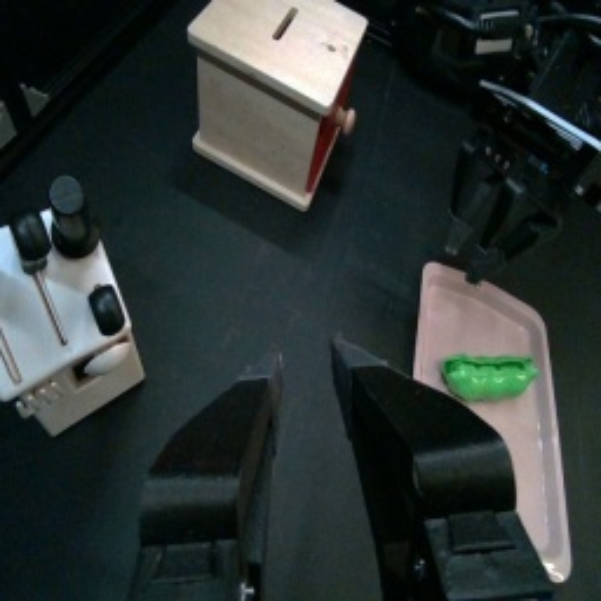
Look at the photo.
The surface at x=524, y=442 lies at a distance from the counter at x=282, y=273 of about 267 millimeters.
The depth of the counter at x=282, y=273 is 377 millimeters.
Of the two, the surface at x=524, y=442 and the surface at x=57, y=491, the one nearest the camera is the surface at x=57, y=491.
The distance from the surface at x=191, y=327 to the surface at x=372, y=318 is 177 millimeters.
